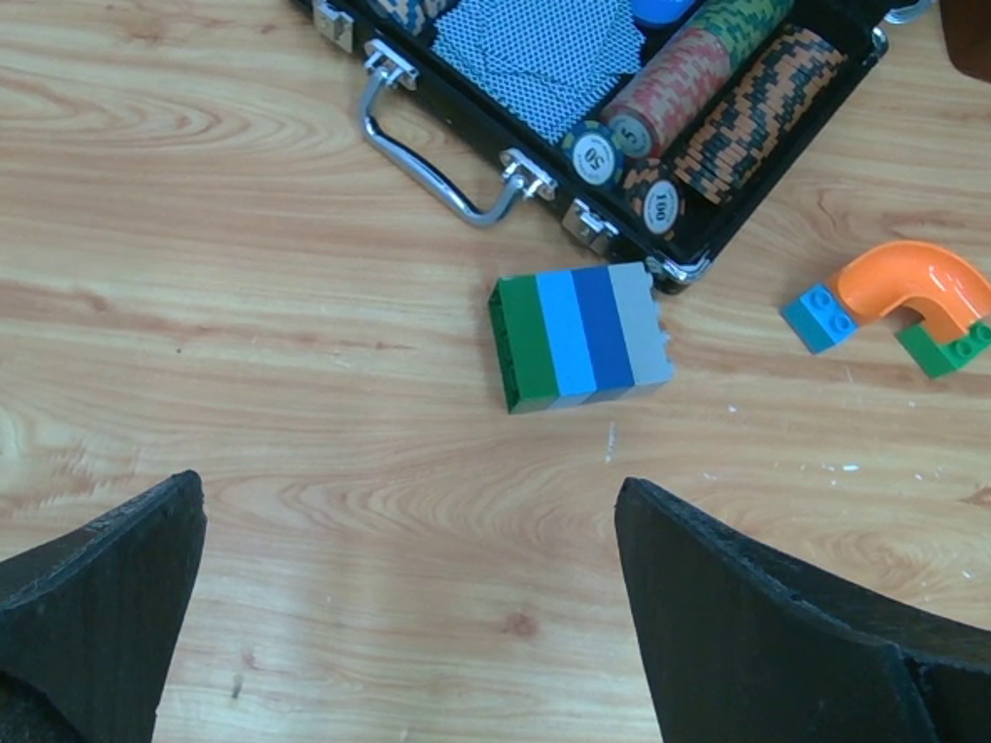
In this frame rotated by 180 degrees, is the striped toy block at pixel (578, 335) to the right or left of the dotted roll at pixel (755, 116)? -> right
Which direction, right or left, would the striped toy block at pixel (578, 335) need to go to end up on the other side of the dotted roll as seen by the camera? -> right
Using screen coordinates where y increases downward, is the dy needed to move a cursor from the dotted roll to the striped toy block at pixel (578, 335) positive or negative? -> positive
